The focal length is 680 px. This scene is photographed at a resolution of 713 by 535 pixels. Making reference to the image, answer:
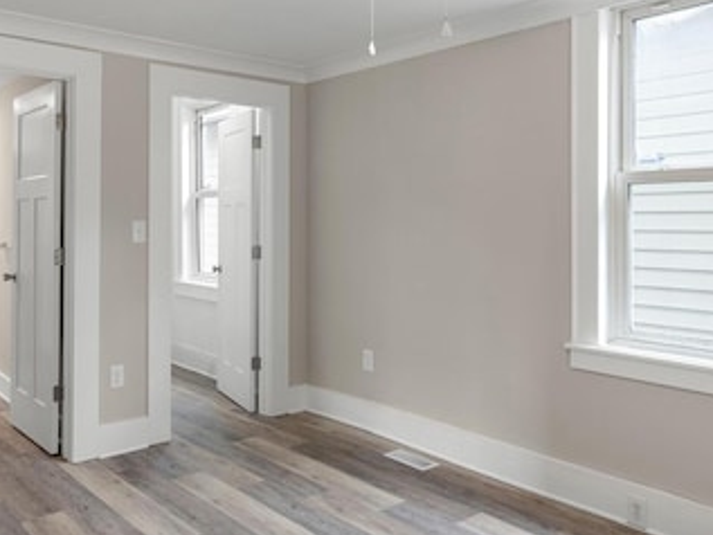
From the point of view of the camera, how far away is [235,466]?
3.67 meters

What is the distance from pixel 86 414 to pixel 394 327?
1.81m

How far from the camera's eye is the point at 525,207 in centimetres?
340

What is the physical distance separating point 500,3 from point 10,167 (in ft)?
11.7

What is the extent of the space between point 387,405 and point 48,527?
1.99m

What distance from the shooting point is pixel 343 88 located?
4367 millimetres

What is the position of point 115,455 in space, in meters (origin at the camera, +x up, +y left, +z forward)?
(-1.04, 1.35, 3.80)

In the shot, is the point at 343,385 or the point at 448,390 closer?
the point at 448,390

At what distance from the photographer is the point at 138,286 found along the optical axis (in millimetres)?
3899

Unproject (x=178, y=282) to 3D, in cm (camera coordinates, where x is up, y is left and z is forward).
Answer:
(-13, 163, 616)

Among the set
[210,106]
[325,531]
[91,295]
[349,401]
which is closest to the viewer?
[325,531]

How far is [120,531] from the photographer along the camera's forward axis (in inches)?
114

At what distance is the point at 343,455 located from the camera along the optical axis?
3869 millimetres

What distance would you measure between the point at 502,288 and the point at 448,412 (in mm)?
788

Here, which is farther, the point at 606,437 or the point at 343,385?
the point at 343,385

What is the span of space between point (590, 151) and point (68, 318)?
9.25ft

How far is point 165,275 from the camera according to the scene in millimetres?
3993

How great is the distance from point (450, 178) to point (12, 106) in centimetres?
313

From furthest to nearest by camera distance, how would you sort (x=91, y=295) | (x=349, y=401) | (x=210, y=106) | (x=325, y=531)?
1. (x=210, y=106)
2. (x=349, y=401)
3. (x=91, y=295)
4. (x=325, y=531)

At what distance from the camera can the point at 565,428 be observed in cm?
329

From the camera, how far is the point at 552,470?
3332mm

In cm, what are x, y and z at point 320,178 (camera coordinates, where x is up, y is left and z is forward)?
(61, 25, 459)
